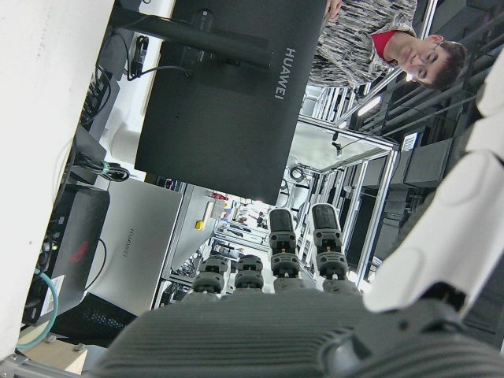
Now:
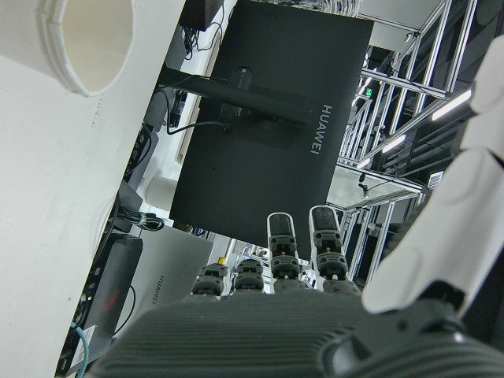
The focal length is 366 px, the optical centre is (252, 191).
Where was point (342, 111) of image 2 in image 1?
[305, 53]
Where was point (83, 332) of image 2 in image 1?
[52, 282]
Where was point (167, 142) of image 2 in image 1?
[130, 93]
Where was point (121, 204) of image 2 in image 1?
[82, 152]
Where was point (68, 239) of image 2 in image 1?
[23, 179]
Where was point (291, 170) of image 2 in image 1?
[256, 115]
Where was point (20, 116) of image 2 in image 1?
out of view
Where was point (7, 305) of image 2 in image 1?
out of view
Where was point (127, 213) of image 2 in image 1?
[89, 161]
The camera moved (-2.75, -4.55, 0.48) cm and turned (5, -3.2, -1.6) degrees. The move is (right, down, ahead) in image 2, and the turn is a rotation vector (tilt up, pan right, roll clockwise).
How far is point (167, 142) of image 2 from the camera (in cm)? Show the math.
Match in image 1: (130, 93)
Lens distortion: small
Without the rotation = (130, 93) rotated by (-5, 3.2, 1.6) degrees = (157, 125)
Parallax in y = 125 - 142 = -17 px
Pixels from centre = 125 - 191 = -66 px
Depth = (focal length · move down - pixels from centre · move ahead) / parallax = (366 · (-4.55) - (-66) · 0.48) / (-17) = (-1665.3 - (-31.68)) / (-17) = -1633.62 / (-17) = 96.1 cm
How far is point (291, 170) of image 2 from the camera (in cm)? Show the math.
Match in image 1: (256, 115)
Lens distortion: small
Without the rotation = (256, 115) rotated by (-5, 3.2, 1.6) degrees = (278, 148)
Parallax in y = 148 - 170 = -22 px
Pixels from centre = 148 - 191 = -43 px
Depth = (focal length · move down - pixels from centre · move ahead) / parallax = (366 · (-4.55) - (-43) · 0.48) / (-22) = (-1665.3 - (-20.64)) / (-22) = -1644.66 / (-22) = 74.8 cm
